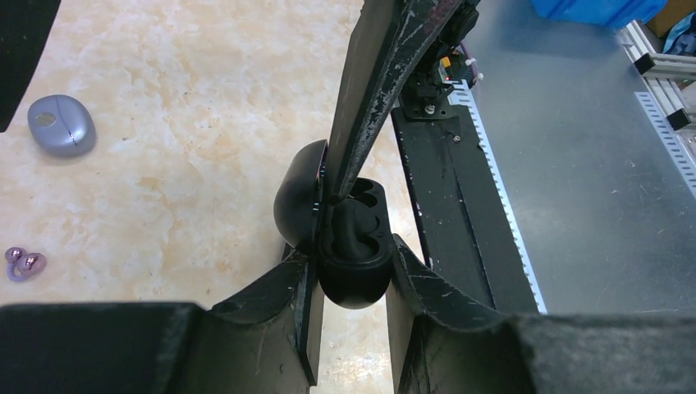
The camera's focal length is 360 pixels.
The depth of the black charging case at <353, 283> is 103 mm.
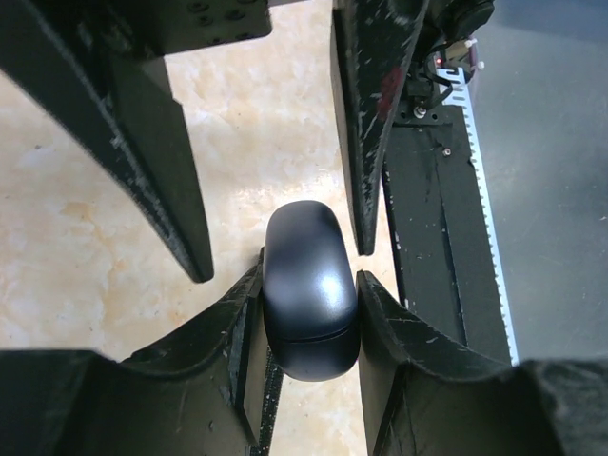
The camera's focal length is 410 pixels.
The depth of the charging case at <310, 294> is 108 mm.
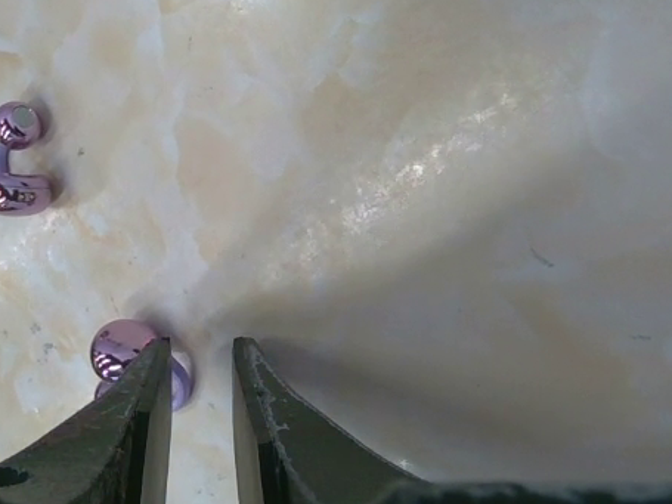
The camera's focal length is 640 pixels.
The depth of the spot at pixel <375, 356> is 138 mm.
